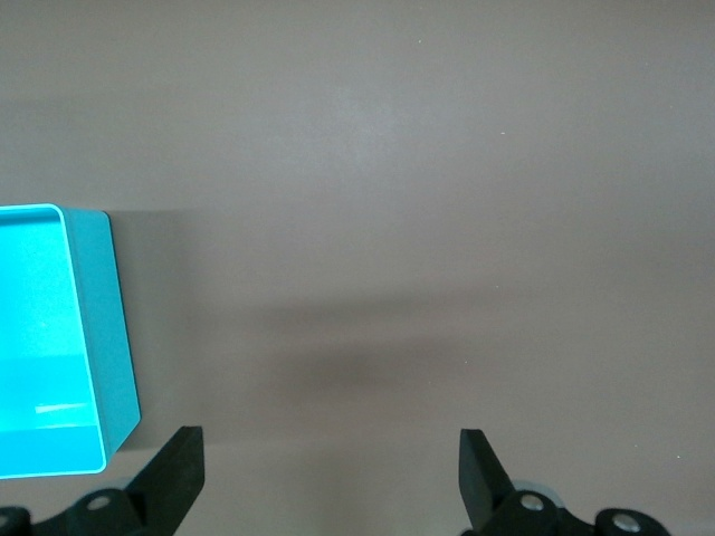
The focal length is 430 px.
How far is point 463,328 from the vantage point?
59.0 cm

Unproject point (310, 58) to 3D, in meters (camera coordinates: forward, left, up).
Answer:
(0.531, 0.063, 0.264)

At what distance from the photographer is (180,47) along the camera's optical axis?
1.735 feet

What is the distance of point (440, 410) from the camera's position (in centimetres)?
61.1

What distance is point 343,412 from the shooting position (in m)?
0.611

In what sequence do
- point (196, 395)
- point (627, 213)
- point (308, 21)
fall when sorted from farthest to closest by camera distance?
point (196, 395)
point (627, 213)
point (308, 21)

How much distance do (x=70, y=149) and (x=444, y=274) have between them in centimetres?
50.9

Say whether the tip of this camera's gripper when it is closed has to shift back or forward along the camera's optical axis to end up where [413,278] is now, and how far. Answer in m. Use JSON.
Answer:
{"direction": "forward", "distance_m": 0.414}

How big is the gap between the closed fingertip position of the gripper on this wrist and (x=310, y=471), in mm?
519

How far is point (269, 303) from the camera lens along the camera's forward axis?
0.584 metres

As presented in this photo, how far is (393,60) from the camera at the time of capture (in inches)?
20.92

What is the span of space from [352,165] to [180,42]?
0.258m

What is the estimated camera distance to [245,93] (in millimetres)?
538

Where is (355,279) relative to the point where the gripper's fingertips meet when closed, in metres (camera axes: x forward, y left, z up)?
(0.414, -0.003, 0.053)

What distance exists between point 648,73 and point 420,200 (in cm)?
32.1

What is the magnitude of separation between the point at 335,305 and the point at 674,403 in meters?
0.499

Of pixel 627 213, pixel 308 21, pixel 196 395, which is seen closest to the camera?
pixel 308 21

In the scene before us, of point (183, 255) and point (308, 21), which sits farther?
point (183, 255)

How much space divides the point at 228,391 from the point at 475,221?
410 mm

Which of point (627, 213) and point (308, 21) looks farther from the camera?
point (627, 213)

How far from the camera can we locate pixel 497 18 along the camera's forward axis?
52.3cm

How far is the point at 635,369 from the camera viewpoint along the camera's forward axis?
1.968 ft

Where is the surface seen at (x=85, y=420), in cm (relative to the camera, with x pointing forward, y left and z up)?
(61.3, 39.4, -21.1)

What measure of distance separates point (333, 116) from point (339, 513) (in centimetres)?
56.1

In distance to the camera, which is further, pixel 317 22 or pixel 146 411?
pixel 146 411

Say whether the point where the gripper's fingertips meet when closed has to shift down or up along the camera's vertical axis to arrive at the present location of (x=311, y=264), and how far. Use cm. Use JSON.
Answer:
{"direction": "up", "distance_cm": 7.4}

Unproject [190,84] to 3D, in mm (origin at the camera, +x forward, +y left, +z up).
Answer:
(536, 213, 235)
